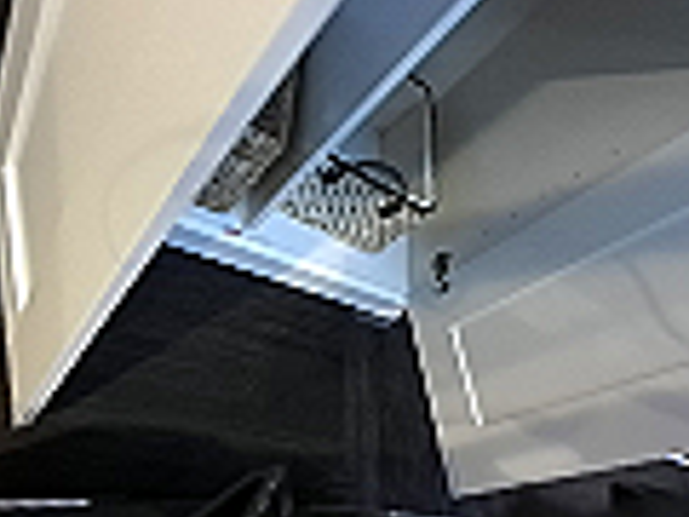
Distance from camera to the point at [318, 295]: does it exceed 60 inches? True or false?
false

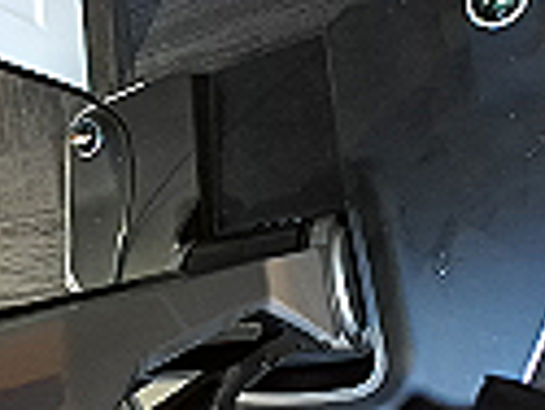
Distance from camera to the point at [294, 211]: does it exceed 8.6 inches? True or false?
true

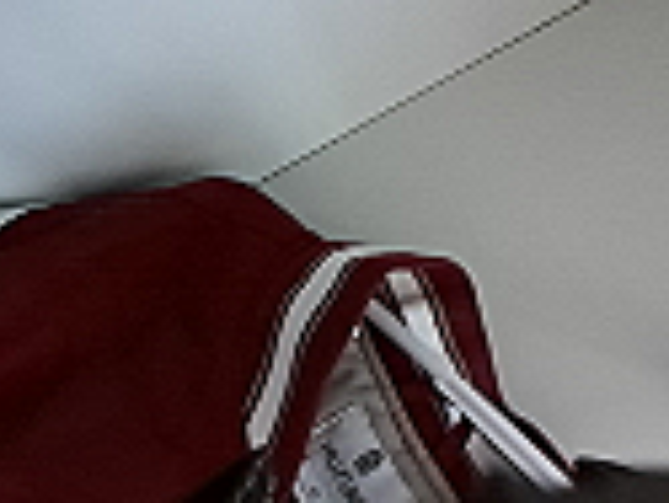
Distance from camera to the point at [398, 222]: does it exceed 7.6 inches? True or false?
true

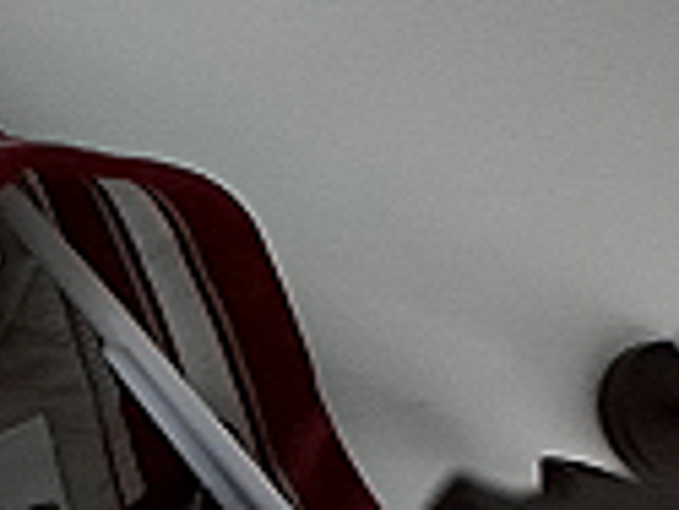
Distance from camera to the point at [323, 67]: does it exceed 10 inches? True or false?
false

